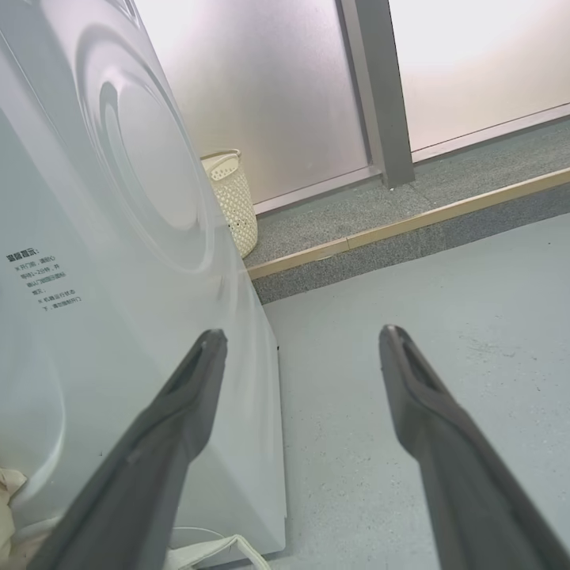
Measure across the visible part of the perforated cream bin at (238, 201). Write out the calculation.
Real size ≈ 26.6 cm
Edge pixels: (218, 152), (256, 244)
Size in the image = √((256 - 218)² + (244 - 152)²) = 100 px
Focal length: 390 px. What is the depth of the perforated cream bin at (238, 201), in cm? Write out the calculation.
Distance = focal length · real size / size in the image = 390 · 26.6 / 100 = 103.7 cm
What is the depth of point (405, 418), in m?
0.09
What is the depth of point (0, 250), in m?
0.26
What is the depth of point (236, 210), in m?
1.00
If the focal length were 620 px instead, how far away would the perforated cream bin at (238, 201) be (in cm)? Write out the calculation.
Distance = focal length · real size / size in the image = 620 · 26.6 / 100 = 164.9 cm
